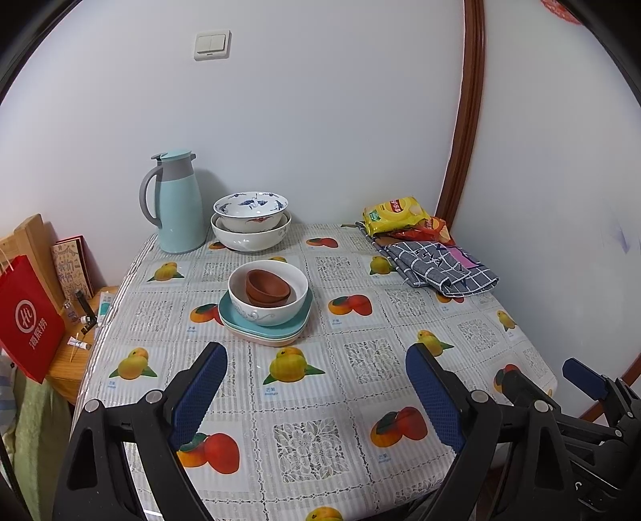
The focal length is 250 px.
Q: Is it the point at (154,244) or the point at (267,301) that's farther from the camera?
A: the point at (154,244)
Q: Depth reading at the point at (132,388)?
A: 25.2 cm
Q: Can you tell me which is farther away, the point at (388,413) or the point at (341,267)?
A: the point at (341,267)
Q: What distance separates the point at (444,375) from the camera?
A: 8.5 cm
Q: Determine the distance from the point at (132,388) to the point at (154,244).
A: 42.6 cm
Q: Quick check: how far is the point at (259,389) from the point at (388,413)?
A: 17.5 cm
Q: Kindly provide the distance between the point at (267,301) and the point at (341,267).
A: 23.9 cm
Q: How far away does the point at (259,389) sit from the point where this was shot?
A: 29.9 cm
